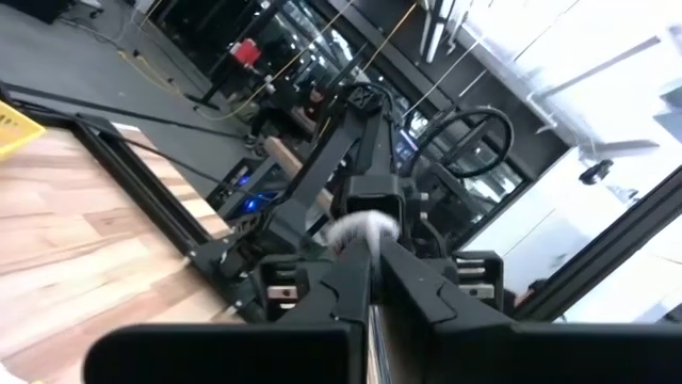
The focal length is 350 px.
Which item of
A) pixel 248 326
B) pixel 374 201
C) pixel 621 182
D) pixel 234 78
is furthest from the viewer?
pixel 234 78

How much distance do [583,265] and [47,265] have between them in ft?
2.150

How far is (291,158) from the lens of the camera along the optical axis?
5.916 ft

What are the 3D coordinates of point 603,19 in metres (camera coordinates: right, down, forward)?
(2.024, -1.364, 2.652)

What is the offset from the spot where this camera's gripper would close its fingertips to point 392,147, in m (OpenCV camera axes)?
(0.060, -0.087, 0.381)

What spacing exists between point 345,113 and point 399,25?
174.81 inches

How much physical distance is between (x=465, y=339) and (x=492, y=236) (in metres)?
4.323

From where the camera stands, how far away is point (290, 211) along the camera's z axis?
540 millimetres

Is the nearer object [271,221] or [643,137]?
[271,221]

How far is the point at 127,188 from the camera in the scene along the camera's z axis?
22.51 inches

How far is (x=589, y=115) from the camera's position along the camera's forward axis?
369.8 centimetres

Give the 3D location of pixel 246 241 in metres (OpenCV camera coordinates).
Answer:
(-0.152, 0.073, 0.543)

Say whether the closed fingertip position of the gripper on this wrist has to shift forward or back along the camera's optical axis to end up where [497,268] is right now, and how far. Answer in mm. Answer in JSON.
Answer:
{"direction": "forward", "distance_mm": 143}

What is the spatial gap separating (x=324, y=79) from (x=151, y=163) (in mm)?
3898

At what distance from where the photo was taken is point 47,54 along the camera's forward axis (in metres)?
2.496

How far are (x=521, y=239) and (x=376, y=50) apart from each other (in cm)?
290.7

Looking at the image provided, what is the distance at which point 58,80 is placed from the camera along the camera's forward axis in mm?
2351

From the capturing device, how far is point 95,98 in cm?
253.4

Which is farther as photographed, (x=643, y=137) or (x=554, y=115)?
(x=554, y=115)

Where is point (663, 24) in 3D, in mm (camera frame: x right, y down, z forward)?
(2149, -1149, 2300)

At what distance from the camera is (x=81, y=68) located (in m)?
2.737

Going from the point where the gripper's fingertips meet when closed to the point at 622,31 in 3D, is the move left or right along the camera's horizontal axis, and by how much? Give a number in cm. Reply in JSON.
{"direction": "right", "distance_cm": 212.6}

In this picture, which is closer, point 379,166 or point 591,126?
point 379,166

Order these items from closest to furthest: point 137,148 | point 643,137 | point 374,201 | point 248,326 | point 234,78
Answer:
point 248,326
point 374,201
point 137,148
point 643,137
point 234,78

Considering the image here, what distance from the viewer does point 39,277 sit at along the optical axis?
1.166 ft

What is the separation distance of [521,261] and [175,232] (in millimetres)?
4122

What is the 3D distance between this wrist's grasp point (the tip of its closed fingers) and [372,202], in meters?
0.157
